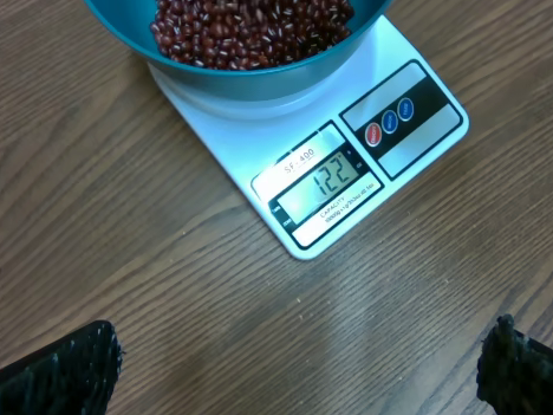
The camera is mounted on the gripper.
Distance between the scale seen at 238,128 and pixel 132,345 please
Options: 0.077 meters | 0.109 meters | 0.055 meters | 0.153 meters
0.153 meters
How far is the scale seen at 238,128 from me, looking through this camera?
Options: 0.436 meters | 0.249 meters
0.249 meters
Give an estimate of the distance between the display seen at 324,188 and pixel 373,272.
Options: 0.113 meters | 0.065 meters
0.065 meters
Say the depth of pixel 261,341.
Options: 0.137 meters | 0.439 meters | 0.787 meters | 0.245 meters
0.245 meters
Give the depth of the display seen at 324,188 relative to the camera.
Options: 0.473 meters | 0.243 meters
0.243 meters
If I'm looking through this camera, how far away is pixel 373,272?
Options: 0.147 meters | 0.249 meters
0.249 meters
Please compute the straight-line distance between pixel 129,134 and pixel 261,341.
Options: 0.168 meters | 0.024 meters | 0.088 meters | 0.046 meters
0.168 meters
